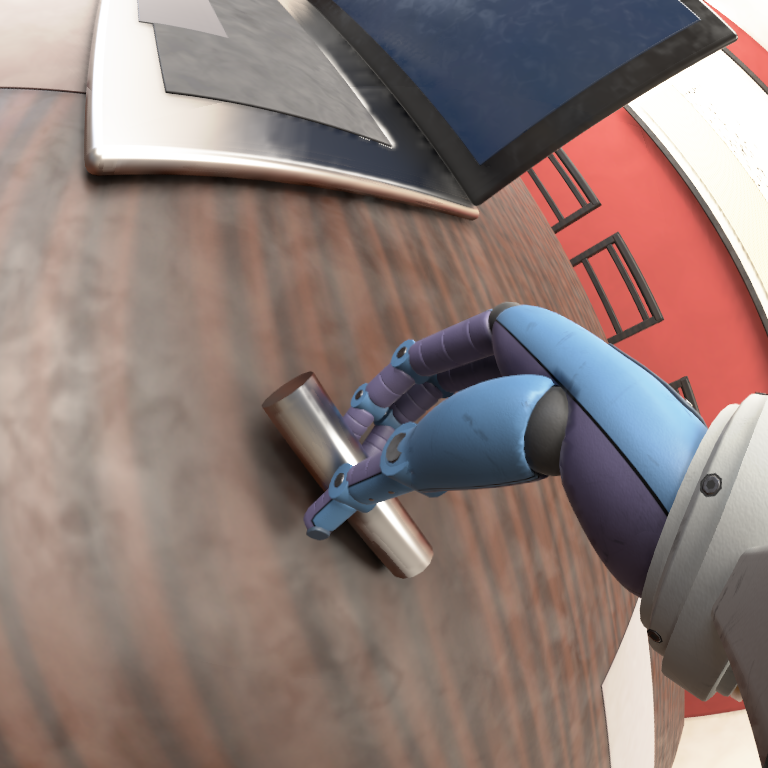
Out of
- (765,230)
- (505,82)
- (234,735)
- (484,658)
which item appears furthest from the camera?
(765,230)

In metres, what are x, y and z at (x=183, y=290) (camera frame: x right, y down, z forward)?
(-0.110, -0.051, 0.184)

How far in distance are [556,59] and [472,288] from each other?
34.9 cm

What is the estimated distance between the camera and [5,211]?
116mm

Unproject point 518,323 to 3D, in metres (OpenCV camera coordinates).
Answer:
(0.041, -0.019, 0.111)

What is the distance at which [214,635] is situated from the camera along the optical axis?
5.10 inches

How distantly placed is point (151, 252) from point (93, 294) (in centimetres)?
4.4

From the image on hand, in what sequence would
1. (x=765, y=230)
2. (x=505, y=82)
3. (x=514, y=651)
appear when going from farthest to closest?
(x=765, y=230), (x=505, y=82), (x=514, y=651)

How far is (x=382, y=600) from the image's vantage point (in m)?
0.193

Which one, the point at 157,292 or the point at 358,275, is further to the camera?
the point at 358,275

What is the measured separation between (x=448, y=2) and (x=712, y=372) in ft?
7.921

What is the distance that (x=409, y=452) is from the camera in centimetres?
11.7

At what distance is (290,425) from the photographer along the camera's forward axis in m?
0.155

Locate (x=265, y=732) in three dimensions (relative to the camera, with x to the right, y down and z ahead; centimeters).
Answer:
(-5.6, 16.4, 11.8)

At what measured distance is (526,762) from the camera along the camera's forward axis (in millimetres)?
199

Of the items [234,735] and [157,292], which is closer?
[234,735]

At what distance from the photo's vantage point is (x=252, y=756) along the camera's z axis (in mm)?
108

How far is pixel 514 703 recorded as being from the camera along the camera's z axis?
0.220m

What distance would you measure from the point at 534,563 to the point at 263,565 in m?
0.256

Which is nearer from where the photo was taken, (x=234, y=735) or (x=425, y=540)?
(x=234, y=735)

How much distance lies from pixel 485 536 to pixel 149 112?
15.61 inches

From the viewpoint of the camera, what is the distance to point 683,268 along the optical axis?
5.933 ft

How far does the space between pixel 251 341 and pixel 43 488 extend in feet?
0.440
